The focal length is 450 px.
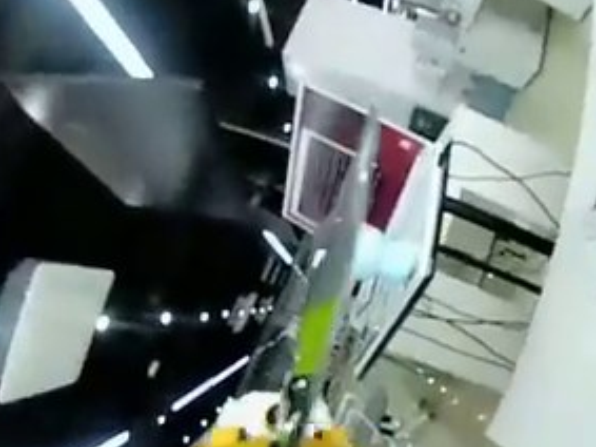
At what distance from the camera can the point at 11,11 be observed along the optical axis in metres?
1.669

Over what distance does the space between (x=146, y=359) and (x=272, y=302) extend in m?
1.982

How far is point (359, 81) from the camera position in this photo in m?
4.543

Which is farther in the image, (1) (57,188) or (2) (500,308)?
(1) (57,188)

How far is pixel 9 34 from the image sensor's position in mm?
1728

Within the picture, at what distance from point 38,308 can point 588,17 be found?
4043mm

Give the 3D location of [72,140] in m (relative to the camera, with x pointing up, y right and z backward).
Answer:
(0.166, -0.434, -0.766)

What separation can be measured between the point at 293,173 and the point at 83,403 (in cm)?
390.7

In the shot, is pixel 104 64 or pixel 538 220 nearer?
pixel 538 220

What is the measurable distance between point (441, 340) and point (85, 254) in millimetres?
2569

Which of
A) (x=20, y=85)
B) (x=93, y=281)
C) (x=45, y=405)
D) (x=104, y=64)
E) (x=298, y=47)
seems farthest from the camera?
(x=298, y=47)

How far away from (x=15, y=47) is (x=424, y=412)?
3.484m

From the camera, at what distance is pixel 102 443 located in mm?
4144

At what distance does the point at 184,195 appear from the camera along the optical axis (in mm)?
1008

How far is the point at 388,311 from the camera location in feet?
2.038

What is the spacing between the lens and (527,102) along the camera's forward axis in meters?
3.368

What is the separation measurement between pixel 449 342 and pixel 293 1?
420.3 centimetres

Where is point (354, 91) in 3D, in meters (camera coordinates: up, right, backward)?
(1.483, 0.647, -4.797)

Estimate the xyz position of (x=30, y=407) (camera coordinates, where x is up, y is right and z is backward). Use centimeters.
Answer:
(-150.2, -218.7, -290.6)

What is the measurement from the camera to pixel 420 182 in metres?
0.671

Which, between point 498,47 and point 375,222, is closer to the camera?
point 375,222

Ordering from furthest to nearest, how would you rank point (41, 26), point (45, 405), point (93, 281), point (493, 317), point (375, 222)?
point (45, 405), point (93, 281), point (41, 26), point (493, 317), point (375, 222)

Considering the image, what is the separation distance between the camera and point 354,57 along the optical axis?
4.529 m
